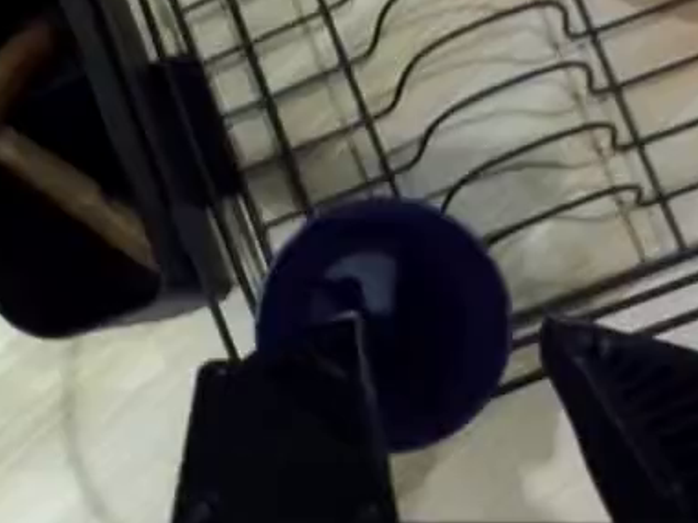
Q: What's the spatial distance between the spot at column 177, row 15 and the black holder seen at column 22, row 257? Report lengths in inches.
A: About 6 inches.
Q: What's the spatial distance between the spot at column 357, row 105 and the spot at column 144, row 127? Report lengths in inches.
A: About 5 inches.
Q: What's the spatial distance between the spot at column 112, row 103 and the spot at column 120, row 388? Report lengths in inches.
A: About 6 inches.
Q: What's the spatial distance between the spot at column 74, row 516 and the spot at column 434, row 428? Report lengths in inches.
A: About 8 inches.
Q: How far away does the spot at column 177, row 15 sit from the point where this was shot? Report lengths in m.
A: About 0.32 metres.
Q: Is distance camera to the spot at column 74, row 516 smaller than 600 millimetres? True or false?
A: True.
